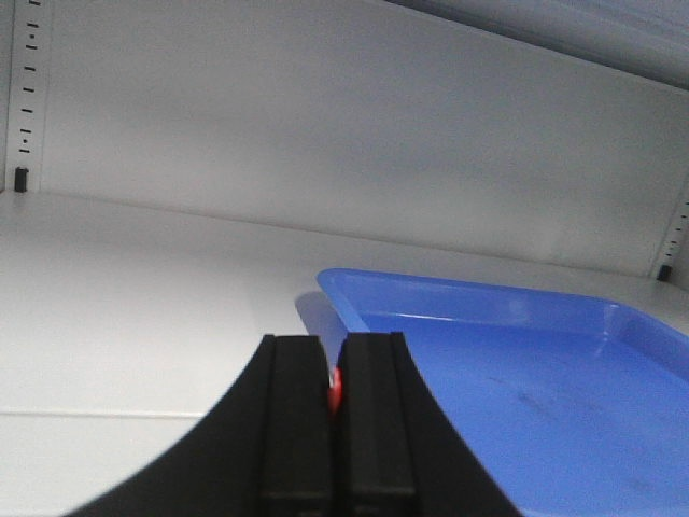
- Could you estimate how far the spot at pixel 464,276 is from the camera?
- ~23.3 in
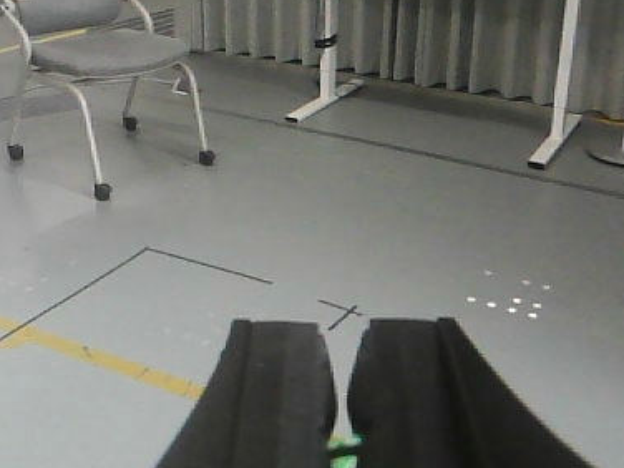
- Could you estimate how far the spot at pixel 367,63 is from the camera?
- ~154.9 in
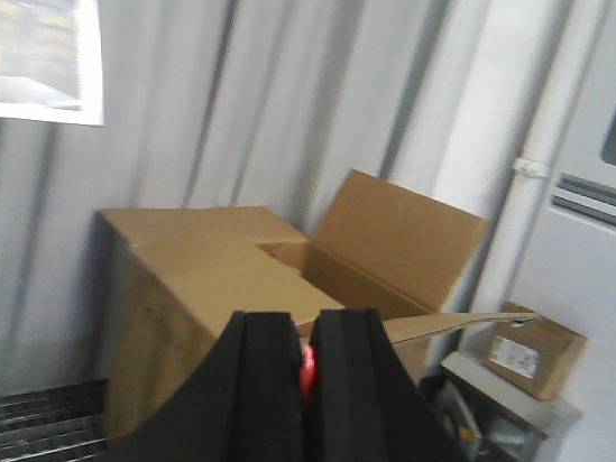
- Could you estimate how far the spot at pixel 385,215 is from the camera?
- ~51.9 in
